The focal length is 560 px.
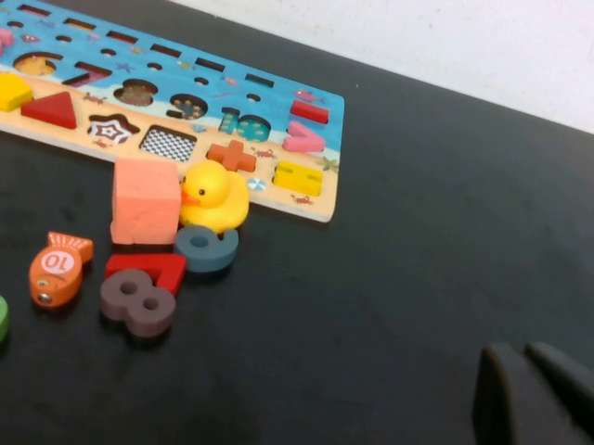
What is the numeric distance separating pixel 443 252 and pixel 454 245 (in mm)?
14

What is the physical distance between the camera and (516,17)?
514 millimetres

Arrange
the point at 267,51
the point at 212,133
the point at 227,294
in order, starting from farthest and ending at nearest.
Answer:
the point at 267,51
the point at 212,133
the point at 227,294

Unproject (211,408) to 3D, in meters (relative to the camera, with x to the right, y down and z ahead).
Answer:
(-0.033, 0.076, 0.239)

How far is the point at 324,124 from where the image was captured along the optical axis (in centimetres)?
42.2

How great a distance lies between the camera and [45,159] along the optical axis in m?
0.319

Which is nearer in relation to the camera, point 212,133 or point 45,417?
point 45,417

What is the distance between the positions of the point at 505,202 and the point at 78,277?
30.8cm

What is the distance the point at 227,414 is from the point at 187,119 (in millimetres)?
214

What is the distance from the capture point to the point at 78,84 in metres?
0.372

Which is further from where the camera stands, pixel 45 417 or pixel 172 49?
pixel 172 49

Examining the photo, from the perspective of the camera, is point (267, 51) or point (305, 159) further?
point (267, 51)

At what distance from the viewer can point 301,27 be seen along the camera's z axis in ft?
1.736

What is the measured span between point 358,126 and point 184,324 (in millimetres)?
242

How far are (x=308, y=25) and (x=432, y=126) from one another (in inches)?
6.10

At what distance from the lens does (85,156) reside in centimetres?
33.0

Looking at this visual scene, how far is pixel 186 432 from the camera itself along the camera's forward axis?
228 millimetres

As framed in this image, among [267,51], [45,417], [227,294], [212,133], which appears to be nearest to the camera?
[45,417]

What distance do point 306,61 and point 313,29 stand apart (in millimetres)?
49

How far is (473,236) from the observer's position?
379mm

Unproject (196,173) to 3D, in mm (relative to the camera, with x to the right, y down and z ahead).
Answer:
(-49, -29, 293)

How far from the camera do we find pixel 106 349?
0.803ft

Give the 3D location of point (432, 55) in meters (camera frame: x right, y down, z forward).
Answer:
(0.136, -0.166, 0.538)
